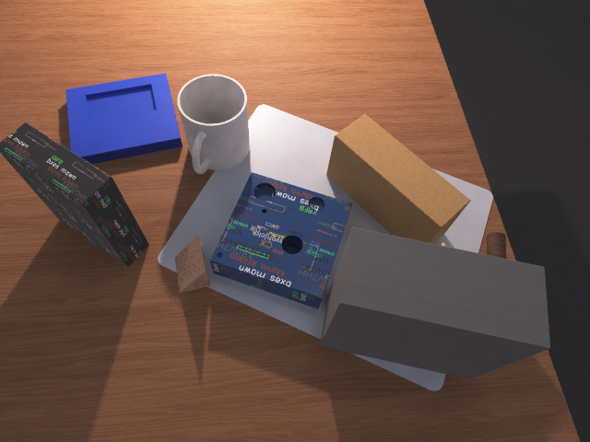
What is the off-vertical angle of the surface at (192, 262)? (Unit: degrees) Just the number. 36
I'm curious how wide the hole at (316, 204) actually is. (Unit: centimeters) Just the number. 2.2
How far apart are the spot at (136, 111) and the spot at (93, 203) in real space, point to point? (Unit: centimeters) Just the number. 27.7
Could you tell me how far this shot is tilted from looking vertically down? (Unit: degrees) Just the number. 29
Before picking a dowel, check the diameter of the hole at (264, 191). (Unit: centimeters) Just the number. 2.9
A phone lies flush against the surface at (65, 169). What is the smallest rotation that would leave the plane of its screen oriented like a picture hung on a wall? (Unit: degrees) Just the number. 90
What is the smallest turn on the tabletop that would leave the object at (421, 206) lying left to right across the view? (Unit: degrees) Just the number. 48
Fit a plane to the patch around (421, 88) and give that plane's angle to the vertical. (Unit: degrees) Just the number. 90
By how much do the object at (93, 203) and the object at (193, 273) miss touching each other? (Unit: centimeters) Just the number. 4.0
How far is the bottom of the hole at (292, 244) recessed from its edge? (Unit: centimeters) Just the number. 2.7
